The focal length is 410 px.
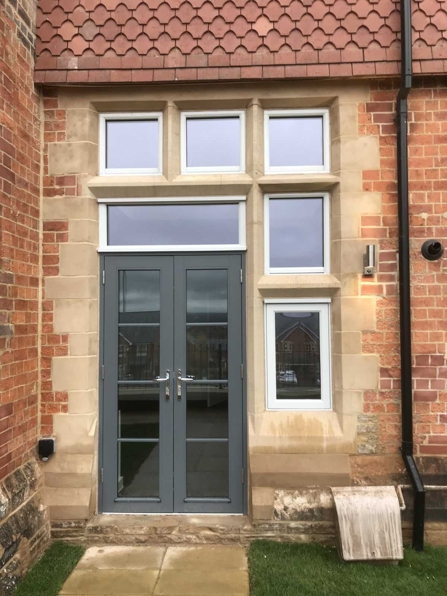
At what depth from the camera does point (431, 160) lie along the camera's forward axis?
3658mm

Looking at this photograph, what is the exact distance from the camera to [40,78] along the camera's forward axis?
12.1 feet

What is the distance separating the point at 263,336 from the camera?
3791 millimetres

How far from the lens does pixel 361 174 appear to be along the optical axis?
3707 millimetres

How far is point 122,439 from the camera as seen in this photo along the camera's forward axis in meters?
3.84

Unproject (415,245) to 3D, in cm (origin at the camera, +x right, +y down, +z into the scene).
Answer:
(171, -47, 364)

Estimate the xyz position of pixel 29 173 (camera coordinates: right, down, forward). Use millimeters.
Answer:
(-1694, -1091, 3580)

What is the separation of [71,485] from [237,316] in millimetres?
2106

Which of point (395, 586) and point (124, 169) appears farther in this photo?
point (124, 169)

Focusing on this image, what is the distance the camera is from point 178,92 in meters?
3.80

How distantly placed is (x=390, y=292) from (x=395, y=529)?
192cm

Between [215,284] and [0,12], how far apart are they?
2758mm

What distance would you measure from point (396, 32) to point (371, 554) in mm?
4392

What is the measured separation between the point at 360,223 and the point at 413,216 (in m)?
0.46

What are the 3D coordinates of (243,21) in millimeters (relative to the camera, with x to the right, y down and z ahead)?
(177, -2498, 3693)

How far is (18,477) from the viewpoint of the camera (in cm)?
333

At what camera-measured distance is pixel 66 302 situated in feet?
12.2

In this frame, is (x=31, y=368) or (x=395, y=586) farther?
(x=31, y=368)

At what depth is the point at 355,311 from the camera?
3.66 meters

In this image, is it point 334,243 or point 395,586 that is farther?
point 334,243

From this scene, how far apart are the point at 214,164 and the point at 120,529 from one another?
343cm
